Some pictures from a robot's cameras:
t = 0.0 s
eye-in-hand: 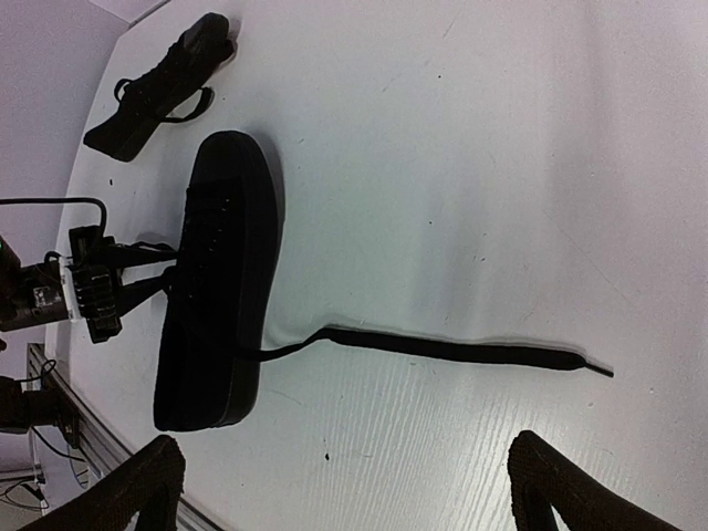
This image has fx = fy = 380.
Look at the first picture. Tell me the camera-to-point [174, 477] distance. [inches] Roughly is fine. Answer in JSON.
{"result_in": 3}
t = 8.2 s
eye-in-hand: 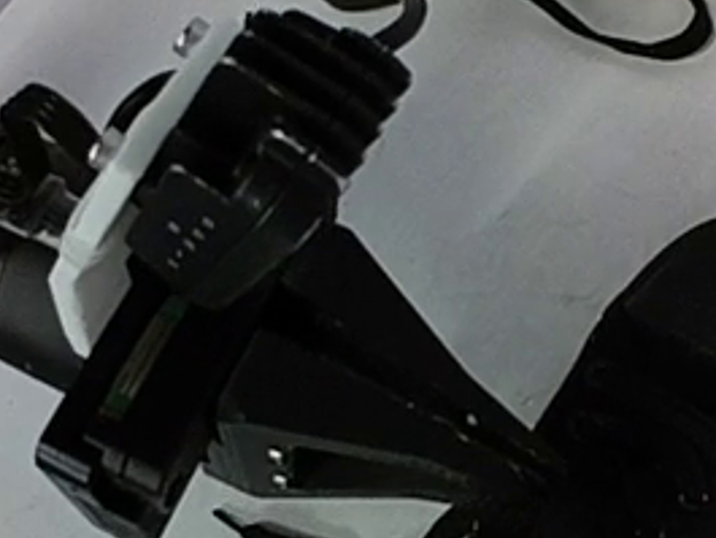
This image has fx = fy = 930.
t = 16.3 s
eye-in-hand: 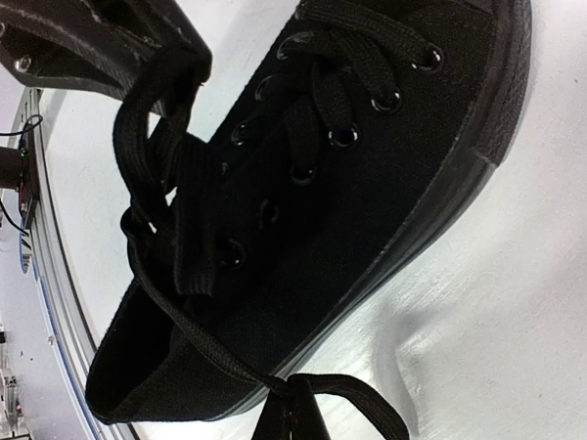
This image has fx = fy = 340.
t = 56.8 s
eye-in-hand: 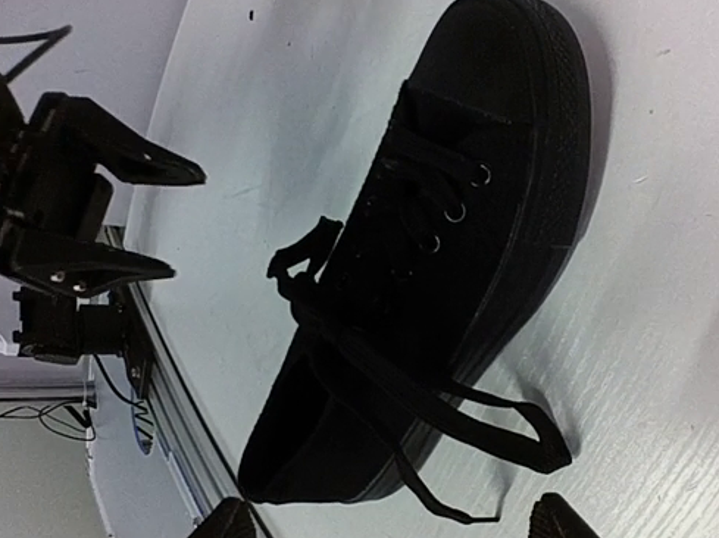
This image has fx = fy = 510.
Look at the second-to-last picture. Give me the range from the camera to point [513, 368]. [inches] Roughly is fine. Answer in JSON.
{"result_in": 4}
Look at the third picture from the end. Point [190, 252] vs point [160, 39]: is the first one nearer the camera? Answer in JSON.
{"result": true}
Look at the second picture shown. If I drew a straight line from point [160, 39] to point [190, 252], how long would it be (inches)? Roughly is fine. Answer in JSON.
{"result_in": 16}
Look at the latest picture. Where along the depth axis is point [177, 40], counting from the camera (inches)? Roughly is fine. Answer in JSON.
{"result_in": 23}
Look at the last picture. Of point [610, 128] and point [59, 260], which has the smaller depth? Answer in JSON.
{"result": "point [610, 128]"}
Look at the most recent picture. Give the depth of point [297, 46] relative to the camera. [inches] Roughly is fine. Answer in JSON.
{"result_in": 14}
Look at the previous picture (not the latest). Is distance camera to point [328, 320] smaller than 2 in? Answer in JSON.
{"result": false}
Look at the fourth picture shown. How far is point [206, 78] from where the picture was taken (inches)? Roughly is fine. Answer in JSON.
{"result_in": 19}
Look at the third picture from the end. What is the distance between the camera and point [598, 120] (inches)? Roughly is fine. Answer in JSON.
{"result_in": 14}
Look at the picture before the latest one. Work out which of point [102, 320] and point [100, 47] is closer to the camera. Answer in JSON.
{"result": "point [100, 47]"}
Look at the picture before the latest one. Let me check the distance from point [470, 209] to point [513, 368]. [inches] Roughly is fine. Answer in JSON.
{"result_in": 2}
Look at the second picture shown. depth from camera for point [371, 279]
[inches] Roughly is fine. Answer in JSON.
{"result_in": 8}
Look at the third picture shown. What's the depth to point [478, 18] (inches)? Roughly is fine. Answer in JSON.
{"result_in": 3}
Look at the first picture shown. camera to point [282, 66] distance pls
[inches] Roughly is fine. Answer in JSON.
{"result_in": 13}
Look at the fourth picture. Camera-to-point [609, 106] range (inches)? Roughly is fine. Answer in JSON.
{"result_in": 7}
